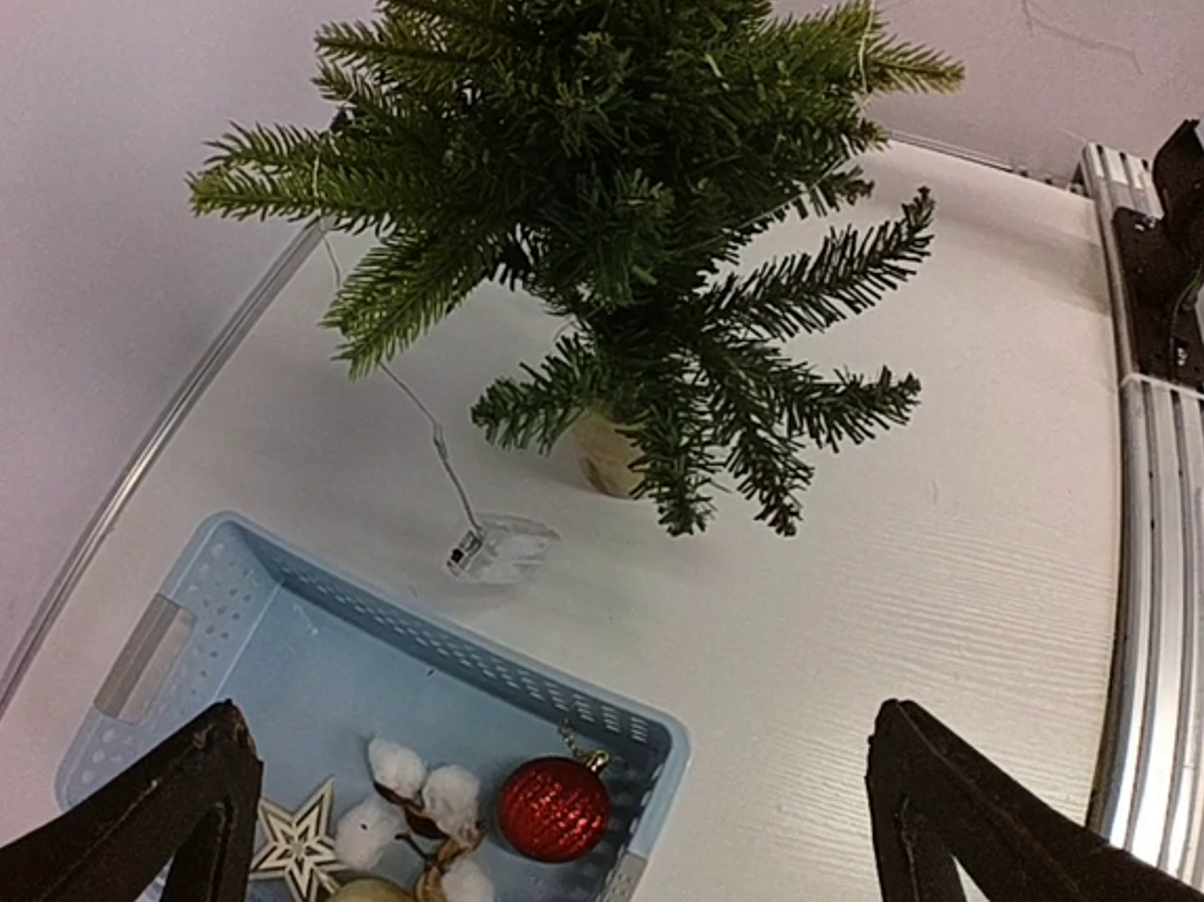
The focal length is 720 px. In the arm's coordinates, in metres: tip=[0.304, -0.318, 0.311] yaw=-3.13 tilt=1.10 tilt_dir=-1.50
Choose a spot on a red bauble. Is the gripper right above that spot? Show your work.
Red bauble: pixel (552, 802)
Where the gripper would land: (627, 821)
Error right in the picture ≈ -0.037 m
Error up in the picture ≈ 0.011 m
Picture right, in the arm's axes = (cos(yaw), sin(yaw)) = (cos(-3.13), sin(-3.13)) = (-1.000, -0.012)
Picture up, in the arm's axes = (-sin(yaw), cos(yaw)) = (0.012, -1.000)
Move = error right * picture right + error up * picture up = -0.037 * (-1.000, -0.012) + 0.011 * (0.012, -1.000) = (0.037, -0.011) m
New position = tip + move = (0.304, -0.318) + (0.037, -0.011) = (0.341, -0.329) m
Length of the move = sqrt(0.037^2 + (-0.011)^2) = 0.039 m
Lined up (within 0.02 m)? 0.039 >= 0.02, so no
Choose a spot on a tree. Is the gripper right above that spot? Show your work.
Tree: pixel (584, 110)
Where the gripper would land: (627, 821)
Error right in the picture ≈ 0.006 m (measured parallel to the ground, though from here the point appears left of the landing spot)
Error up in the picture ≈ 0.141 m
Picture right, in the arm's axes = (cos(yaw), sin(yaw)) = (cos(-3.13), sin(-3.13)) = (-1.000, -0.012)
Picture up, in the arm's axes = (-sin(yaw), cos(yaw)) = (0.012, -1.000)
Move = error right * picture right + error up * picture up = 0.006 * (-1.000, -0.012) + 0.141 * (0.012, -1.000) = (-0.004, -0.141) m
New position = tip + move = (0.304, -0.318) + (-0.004, -0.141) = (0.300, -0.459) m
Length of the move = sqrt((-0.004)^2 + (-0.141)^2) = 0.141 m
Lined up (within 0.02 m)? 0.141 >= 0.02, so no
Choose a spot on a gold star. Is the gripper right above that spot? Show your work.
Gold star: pixel (296, 854)
Where the gripper would land: (627, 821)
Error right in the picture ≈ -0.192 m
Error up in the picture ≈ -0.028 m
Picture right, in the arm's axes = (cos(yaw), sin(yaw)) = (cos(-3.13), sin(-3.13)) = (-1.000, -0.012)
Picture up, in the arm's axes = (-sin(yaw), cos(yaw)) = (0.012, -1.000)
Move = error right * picture right + error up * picture up = -0.192 * (-1.000, -0.012) + (-0.028) * (0.012, -1.000) = (0.192, 0.030) m
New position = tip + move = (0.304, -0.318) + (0.192, 0.030) = (0.496, -0.288) m
Length of the move = sqrt(0.192^2 + 0.030^2) = 0.194 m
Lined up (within 0.02 m)? 0.194 >= 0.02, so no
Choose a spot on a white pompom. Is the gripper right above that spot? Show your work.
White pompom: pixel (399, 766)
Where the gripper would land: (627, 821)
Error right in the picture ≈ -0.124 m
Error up in the picture ≈ 0.030 m
Picture right, in the arm's axes = (cos(yaw), sin(yaw)) = (cos(-3.13), sin(-3.13)) = (-1.000, -0.012)
Picture up, in the arm's axes = (-sin(yaw), cos(yaw)) = (0.012, -1.000)
Move = error right * picture right + error up * picture up = -0.124 * (-1.000, -0.012) + 0.030 * (0.012, -1.000) = (0.124, -0.029) m
New position = tip + move = (0.304, -0.318) + (0.124, -0.029) = (0.428, -0.347) m
Length of the move = sqrt(0.124^2 + (-0.029)^2) = 0.127 m
Lined up (within 0.02 m)? 0.127 >= 0.02, so no
